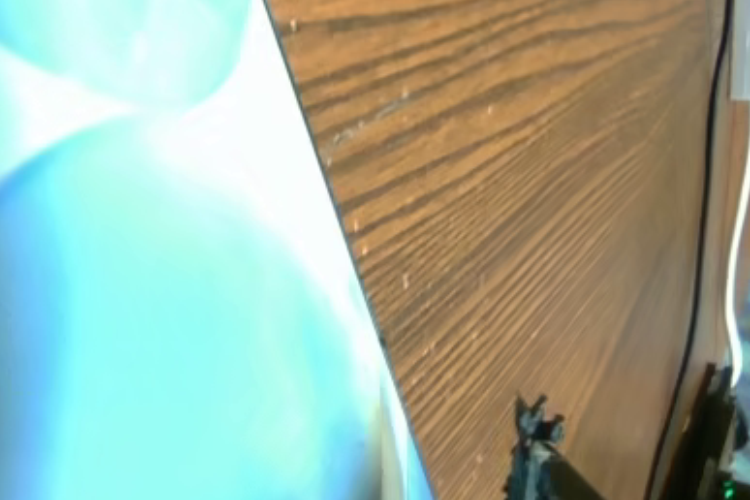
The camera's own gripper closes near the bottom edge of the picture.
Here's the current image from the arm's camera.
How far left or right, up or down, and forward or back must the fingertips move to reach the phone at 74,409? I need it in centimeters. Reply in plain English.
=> Move the gripper 3.4 centimeters left, 2.3 centimeters up and 1.2 centimeters back.
